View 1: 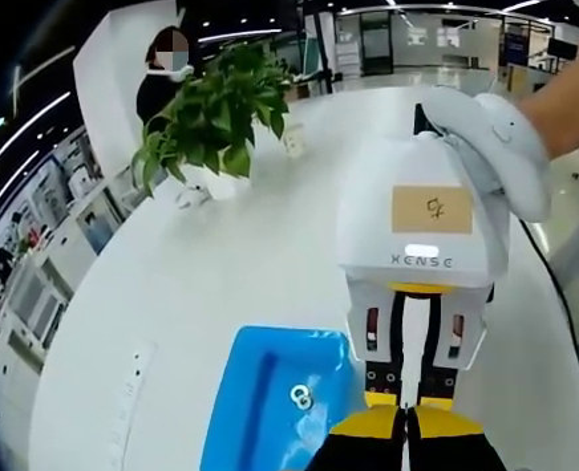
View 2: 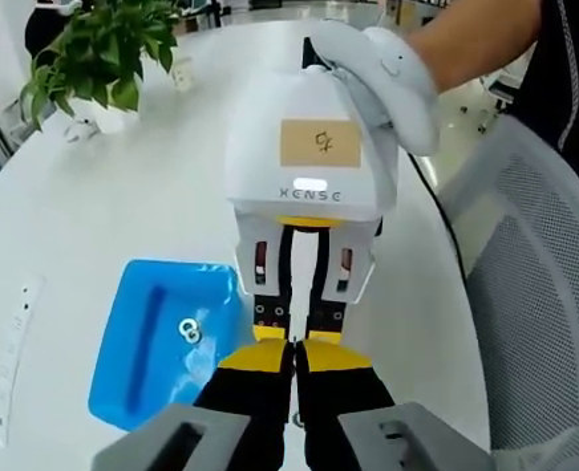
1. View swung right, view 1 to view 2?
yes
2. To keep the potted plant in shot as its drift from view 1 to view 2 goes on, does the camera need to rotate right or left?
left
